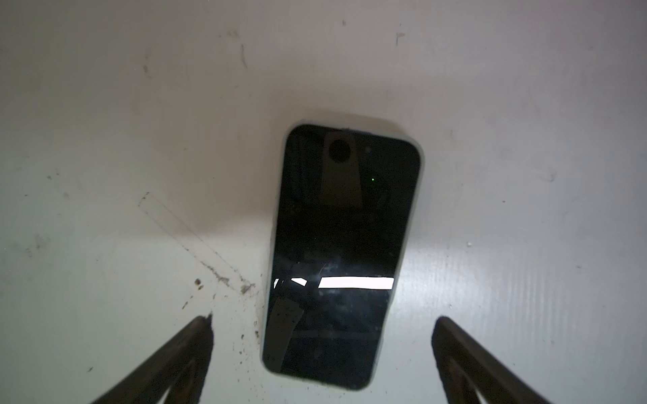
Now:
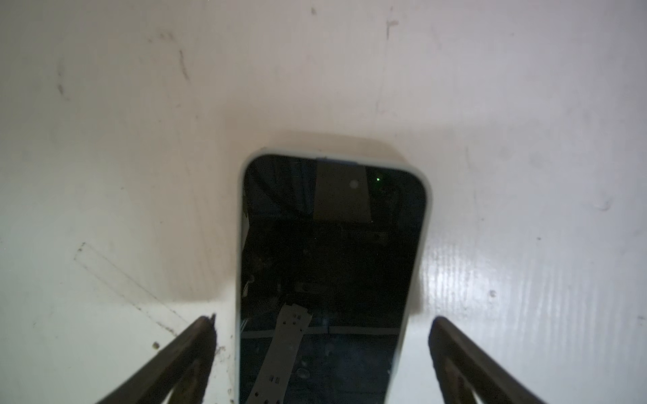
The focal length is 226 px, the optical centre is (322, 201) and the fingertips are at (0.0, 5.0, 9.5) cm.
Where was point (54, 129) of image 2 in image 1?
[135, 100]
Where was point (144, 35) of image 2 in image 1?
[216, 31]
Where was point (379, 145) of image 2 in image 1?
[388, 123]
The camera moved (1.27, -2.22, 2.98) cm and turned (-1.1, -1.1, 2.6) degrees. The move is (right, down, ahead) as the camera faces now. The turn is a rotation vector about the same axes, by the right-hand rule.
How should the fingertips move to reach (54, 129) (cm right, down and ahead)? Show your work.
Match in image 1: (135, 100)
Lens distortion: small
Without the rotation = (135, 100) rotated by (1.1, 1.1, -2.6) degrees = (136, 105)
Shift in x = 136 - 54 = 82 px
Pixels from centre = 136 - 322 = -186 px
Depth = (focal length * move right - pixels from centre * move ahead) / shift = (226 * 1.27 - (-186) * 2.98) / 82 = (287.02 - (-554.28)) / 82 = 841.3 / 82 = 10.3 cm
Right of the camera ≈ -12.3 cm
Down from the camera ≈ -3.1 cm
From the fingertips = (right, down, depth) - fingertips = (-12.3, -3.1, 10.3) - (0.0, 5.0, 9.5) = (-12.3, -8.1, 0.8) cm
Between the fingers? no
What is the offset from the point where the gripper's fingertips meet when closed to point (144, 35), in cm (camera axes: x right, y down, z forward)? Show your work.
Match in image 1: (216, 31)
Lens distortion: small
Without the rotation = (216, 31) rotated by (1.1, 1.1, -2.6) degrees = (212, 31)
Shift in x = 212 - 144 = 68 px
Pixels from centre = 212 - 322 = -110 px
Depth = (focal length * move right - pixels from centre * move ahead) / shift = (226 * 1.27 - (-110) * 2.98) / 68 = (287.02 - (-327.8)) / 68 = 614.82 / 68 = 9.0 cm
Right of the camera ≈ -7.1 cm
Down from the camera ≈ -6.2 cm
From the fingertips = (right, down, depth) - fingertips = (-7.1, -6.2, 9.0) - (0.0, 5.0, 9.5) = (-7.1, -11.2, -0.5) cm
Between the fingers? no
